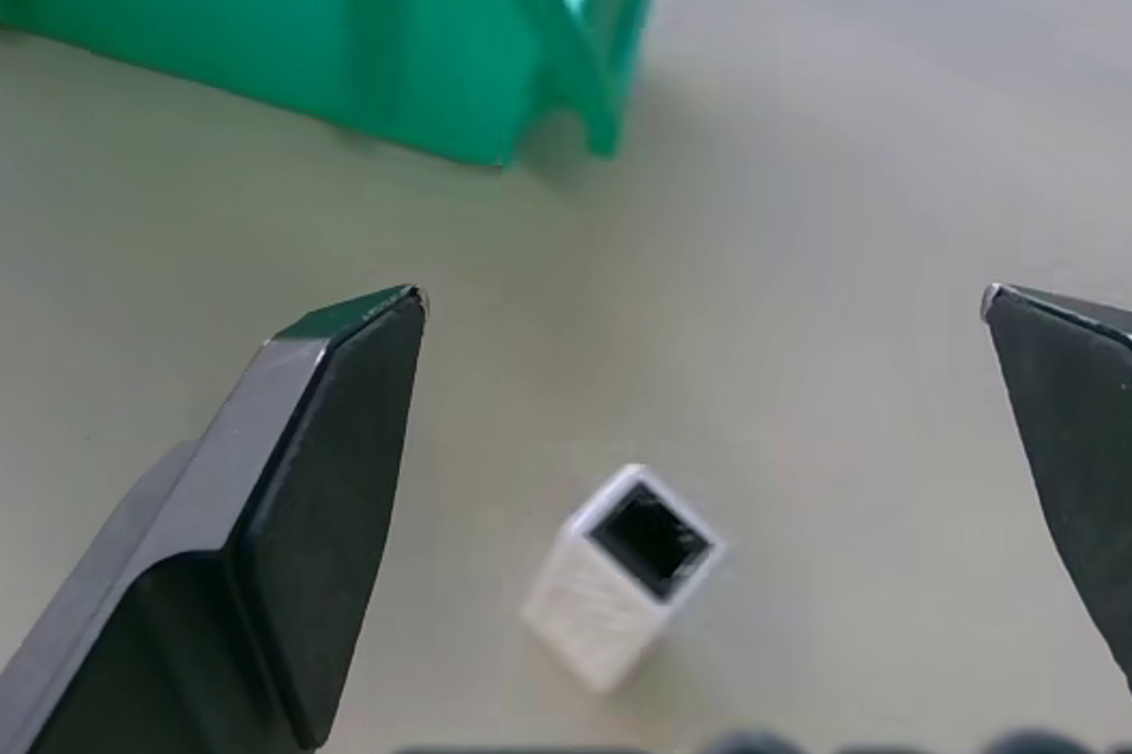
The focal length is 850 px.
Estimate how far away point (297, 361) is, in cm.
7.5
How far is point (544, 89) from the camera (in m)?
0.187
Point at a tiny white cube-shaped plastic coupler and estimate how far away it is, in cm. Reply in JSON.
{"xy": [623, 574], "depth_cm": 12.2}
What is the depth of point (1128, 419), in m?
0.077
